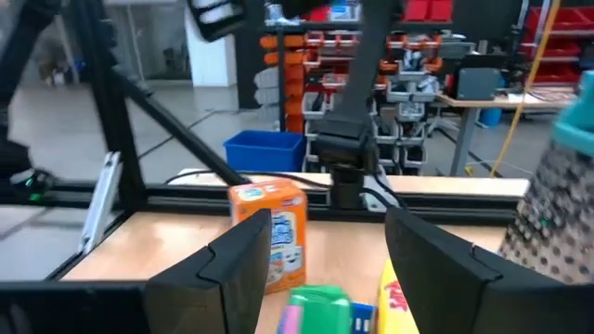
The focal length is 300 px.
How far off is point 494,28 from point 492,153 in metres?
2.25

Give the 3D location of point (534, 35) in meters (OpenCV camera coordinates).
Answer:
(3.156, -1.777, 3.957)

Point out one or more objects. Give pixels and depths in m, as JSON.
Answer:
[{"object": "orange packet", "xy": [289, 232], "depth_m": 0.324}]

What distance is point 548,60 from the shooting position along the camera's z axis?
3.97 metres

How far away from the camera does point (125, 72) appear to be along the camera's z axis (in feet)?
1.39

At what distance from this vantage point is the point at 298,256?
1.110 ft

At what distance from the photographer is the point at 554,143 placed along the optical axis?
11.86 inches

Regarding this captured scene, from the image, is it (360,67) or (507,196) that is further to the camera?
(507,196)

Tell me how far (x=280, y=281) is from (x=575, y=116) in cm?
35.0

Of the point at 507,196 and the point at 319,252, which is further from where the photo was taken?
the point at 507,196

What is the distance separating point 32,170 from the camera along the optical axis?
1.779ft

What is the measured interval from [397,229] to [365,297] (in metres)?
0.28

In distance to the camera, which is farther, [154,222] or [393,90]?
[393,90]

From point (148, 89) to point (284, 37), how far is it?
2079 mm

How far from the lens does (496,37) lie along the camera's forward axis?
4.15m

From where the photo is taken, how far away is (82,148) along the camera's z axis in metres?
3.12

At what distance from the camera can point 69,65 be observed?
4.59m

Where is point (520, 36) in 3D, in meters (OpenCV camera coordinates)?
(2.986, -1.775, 3.979)
